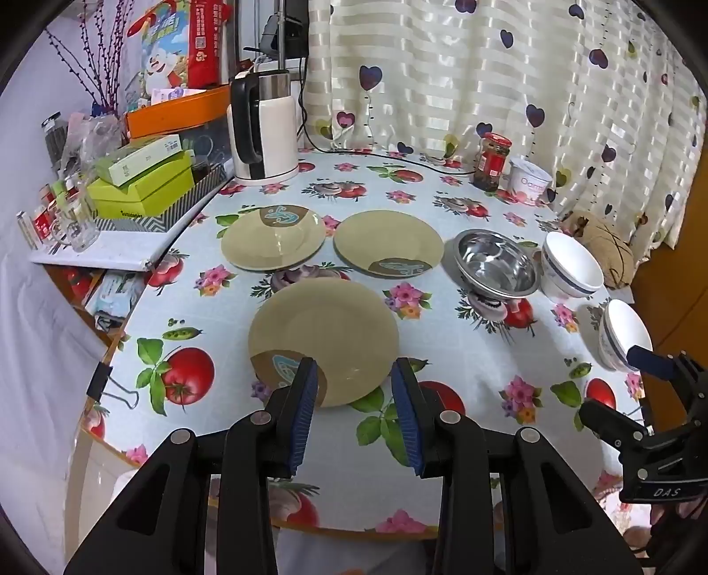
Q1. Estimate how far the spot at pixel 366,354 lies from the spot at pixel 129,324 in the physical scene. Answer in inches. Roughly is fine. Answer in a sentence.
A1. The 3D distance between the spot at pixel 129,324 and the spot at pixel 366,354 comes to 12 inches.

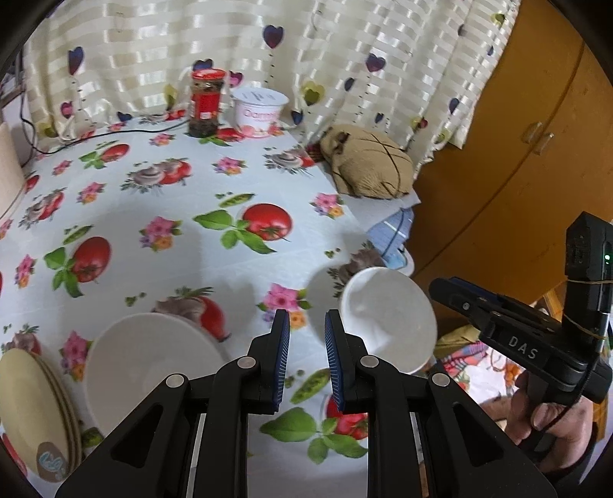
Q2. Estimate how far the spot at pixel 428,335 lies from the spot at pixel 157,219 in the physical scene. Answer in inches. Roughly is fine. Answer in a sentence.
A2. The 3D distance between the spot at pixel 157,219 and the spot at pixel 428,335 comes to 14 inches.

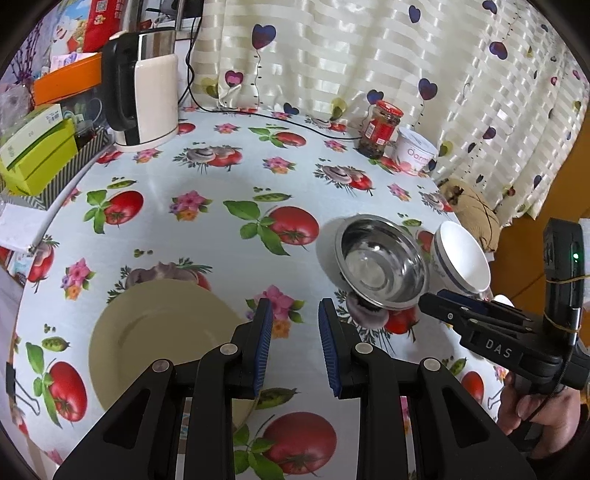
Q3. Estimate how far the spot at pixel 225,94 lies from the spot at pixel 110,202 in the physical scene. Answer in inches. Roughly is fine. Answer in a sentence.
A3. The 3D distance between the spot at pixel 110,202 and the spot at pixel 225,94 comes to 16 inches.

